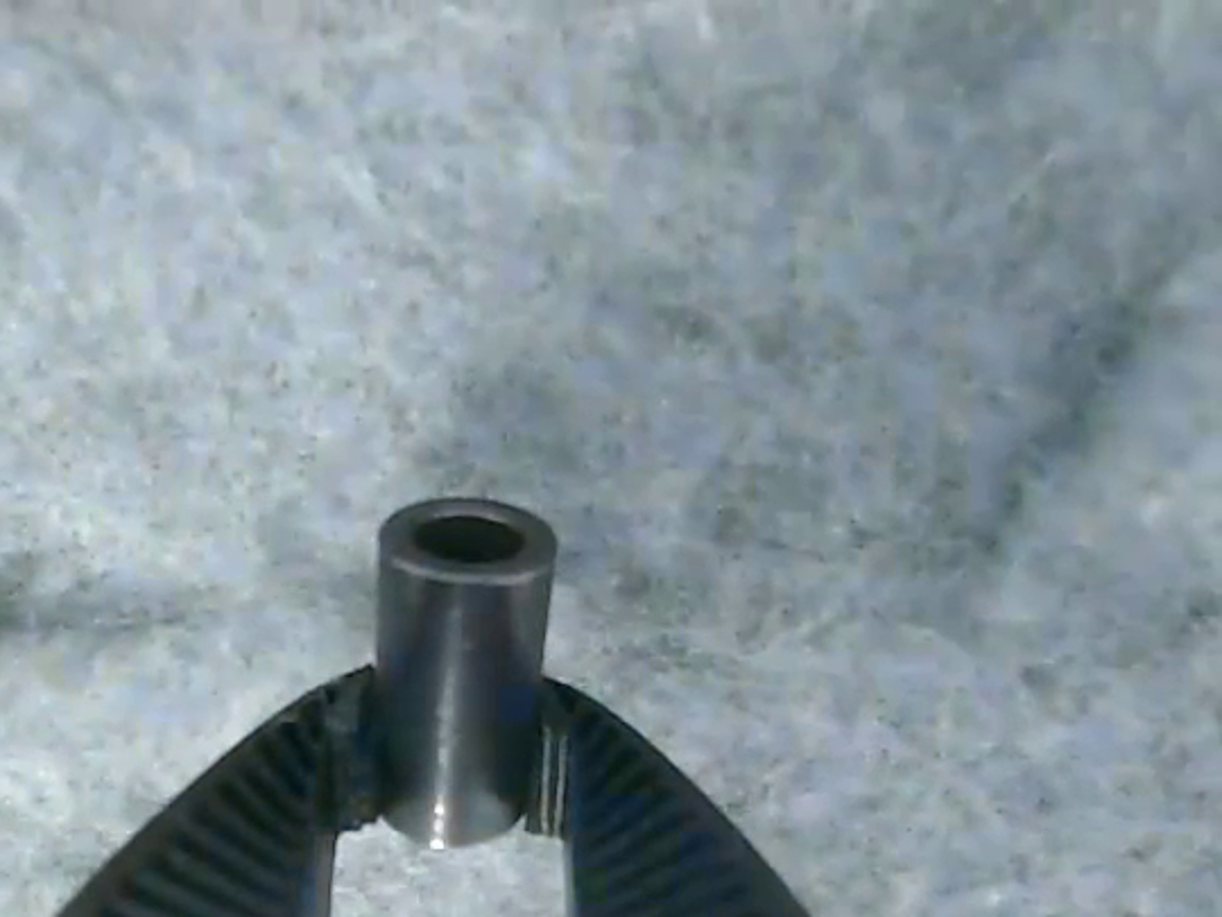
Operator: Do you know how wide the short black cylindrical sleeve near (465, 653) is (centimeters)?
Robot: about 1.9 centimetres
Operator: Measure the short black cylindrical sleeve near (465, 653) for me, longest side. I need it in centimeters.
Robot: about 4.0 centimetres
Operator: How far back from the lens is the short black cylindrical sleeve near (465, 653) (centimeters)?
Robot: about 10.7 centimetres
